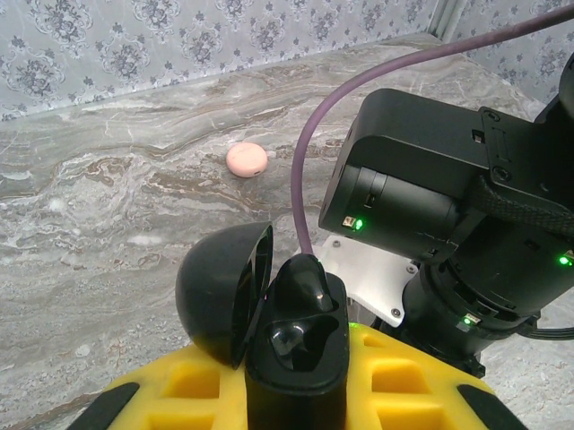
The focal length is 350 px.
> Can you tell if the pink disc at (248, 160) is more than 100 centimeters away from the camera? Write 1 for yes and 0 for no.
0
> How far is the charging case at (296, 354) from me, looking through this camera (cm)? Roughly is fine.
The charging case at (296, 354) appears at a camera distance of 7 centimeters.
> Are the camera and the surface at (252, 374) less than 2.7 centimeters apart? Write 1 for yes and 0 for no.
0
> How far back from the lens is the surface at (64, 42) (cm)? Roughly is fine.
From the viewpoint of this photo, the surface at (64, 42) is 45 centimeters away.
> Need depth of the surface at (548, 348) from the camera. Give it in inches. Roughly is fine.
From the lens, the surface at (548, 348) is about 13 inches away.
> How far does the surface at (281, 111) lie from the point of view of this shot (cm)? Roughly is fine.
From the lens, the surface at (281, 111) is about 52 centimeters away.
